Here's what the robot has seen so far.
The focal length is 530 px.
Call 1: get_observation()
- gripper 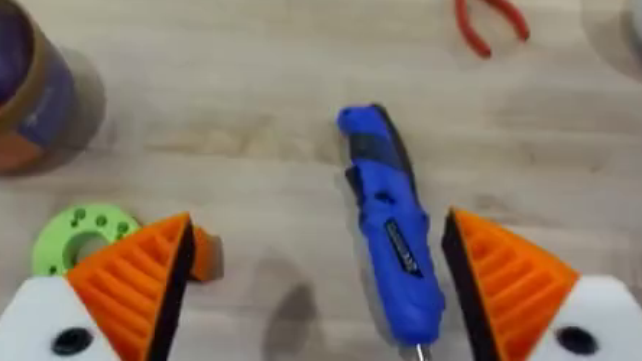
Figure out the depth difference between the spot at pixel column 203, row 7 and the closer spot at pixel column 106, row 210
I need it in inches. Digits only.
3.9
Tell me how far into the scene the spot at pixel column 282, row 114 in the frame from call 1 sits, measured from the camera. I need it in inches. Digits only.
19.1
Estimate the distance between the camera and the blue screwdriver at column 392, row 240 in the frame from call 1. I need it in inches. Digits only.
15.8
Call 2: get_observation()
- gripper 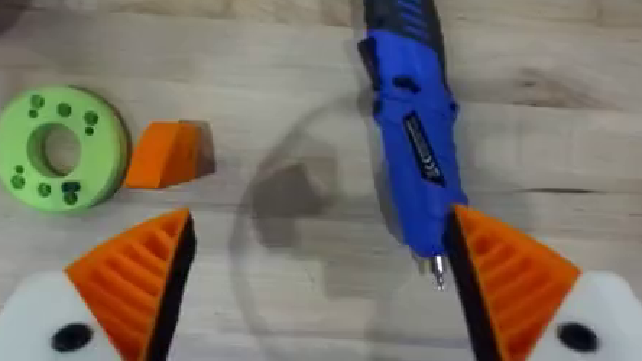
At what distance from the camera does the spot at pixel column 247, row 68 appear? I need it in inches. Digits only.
14.8
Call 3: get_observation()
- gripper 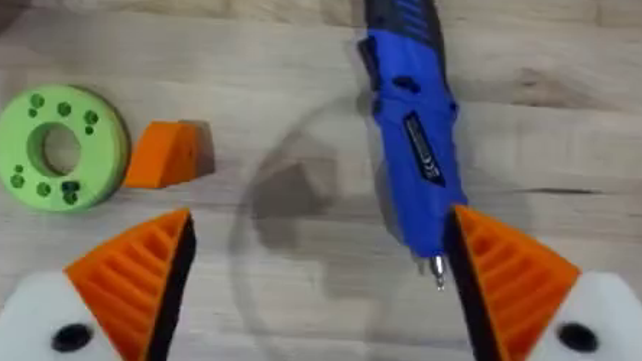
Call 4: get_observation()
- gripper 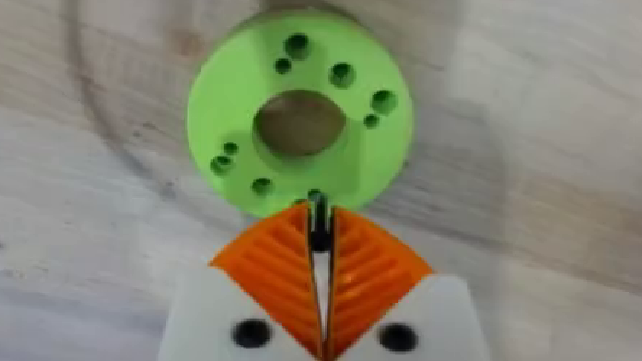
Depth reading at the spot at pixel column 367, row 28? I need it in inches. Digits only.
8.2
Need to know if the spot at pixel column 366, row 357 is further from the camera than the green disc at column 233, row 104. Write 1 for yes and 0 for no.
0
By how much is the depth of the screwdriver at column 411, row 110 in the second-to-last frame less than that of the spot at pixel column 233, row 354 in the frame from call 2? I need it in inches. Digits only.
2.1
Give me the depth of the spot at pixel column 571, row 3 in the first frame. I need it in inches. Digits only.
21.0
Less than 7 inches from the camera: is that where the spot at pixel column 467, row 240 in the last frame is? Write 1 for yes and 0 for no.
0
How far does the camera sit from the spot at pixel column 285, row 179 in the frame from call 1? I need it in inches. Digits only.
18.2
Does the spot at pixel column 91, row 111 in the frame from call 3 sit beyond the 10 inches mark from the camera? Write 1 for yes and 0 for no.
1
